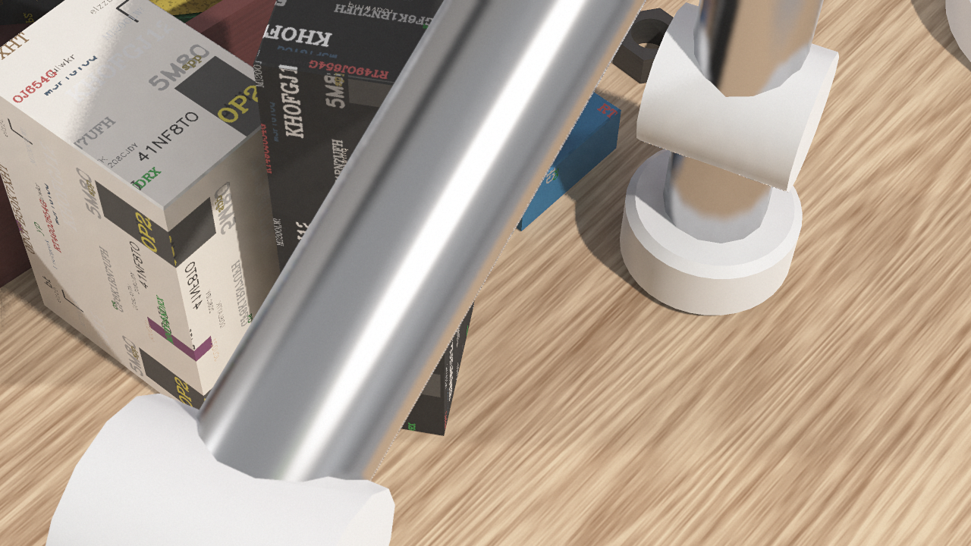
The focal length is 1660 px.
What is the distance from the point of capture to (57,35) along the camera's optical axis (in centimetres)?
61.4

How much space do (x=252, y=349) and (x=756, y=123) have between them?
0.30 metres

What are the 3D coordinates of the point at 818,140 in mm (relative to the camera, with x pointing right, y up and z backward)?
(159, 63, -790)

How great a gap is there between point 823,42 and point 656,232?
7.12 inches

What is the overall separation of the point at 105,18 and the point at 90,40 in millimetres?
12

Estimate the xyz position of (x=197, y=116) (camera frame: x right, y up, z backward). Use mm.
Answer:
(-103, 56, -592)

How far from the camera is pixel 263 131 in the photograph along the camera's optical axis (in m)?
0.55

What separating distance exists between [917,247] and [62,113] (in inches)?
15.21

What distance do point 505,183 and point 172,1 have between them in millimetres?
446

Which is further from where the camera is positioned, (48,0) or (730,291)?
(48,0)

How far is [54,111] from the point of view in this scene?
592mm

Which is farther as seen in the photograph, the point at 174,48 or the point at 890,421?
the point at 890,421

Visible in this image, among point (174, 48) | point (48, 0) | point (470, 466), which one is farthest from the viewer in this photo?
point (48, 0)

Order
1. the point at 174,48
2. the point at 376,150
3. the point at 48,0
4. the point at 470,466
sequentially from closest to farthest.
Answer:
1. the point at 376,150
2. the point at 174,48
3. the point at 470,466
4. the point at 48,0

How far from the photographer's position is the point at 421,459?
2.239 feet

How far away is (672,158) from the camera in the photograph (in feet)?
2.28

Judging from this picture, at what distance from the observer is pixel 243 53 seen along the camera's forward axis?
0.75 meters

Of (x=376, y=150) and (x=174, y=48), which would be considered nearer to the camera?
(x=376, y=150)

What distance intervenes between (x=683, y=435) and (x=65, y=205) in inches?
10.52

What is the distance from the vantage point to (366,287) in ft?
1.29

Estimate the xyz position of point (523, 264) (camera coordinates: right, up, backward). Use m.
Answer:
(0.017, 0.004, -0.743)

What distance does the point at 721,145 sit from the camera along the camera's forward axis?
0.65m

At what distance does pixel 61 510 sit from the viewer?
382 millimetres
